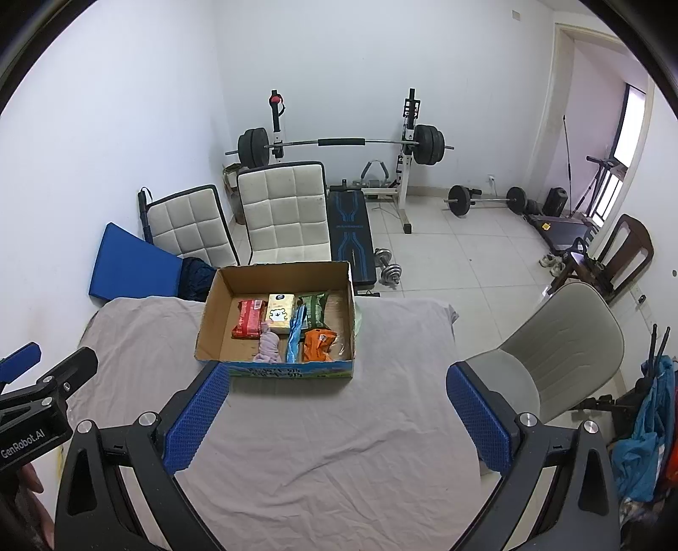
Can the camera see the beige chair right now? Return a boolean. -> True
Is point (284, 255) nearer to the point the photo was taken from than the grey cloth at (331, 432)? Return a boolean. -> False
Is point (266, 83) at less than 3600 millimetres from the camera? Return a boolean. -> True
How far does the camera sit from point (333, 168)? A rough figure will do. -> Approx. 2036 millimetres.
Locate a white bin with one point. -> This photo doesn't show any white bin.
Locate a blue pack and estimate the distance from the camera (millimetres). -> (294, 334), 563 millimetres
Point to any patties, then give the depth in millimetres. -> I don't see the patties anywhere in the frame.
